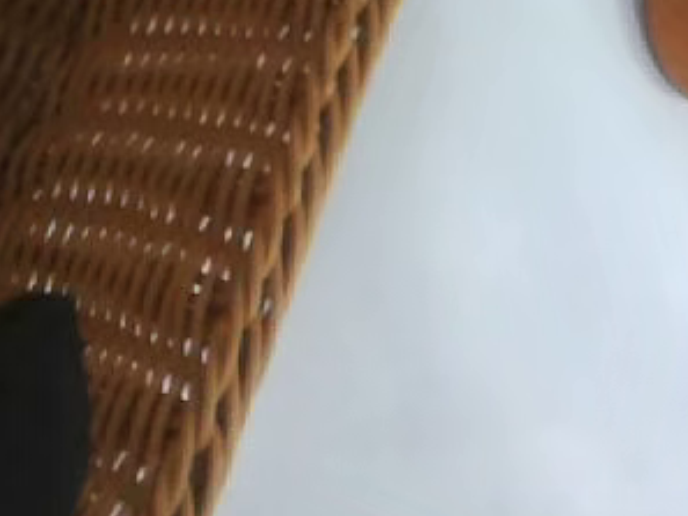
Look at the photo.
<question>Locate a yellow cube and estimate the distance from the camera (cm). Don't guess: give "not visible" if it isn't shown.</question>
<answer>not visible</answer>
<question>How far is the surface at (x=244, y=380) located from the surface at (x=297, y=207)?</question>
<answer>roughly 3 centimetres</answer>
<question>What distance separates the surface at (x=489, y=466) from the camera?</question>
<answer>Estimated at 43 centimetres.</answer>
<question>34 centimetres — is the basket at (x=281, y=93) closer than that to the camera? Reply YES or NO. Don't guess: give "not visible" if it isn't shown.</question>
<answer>YES</answer>
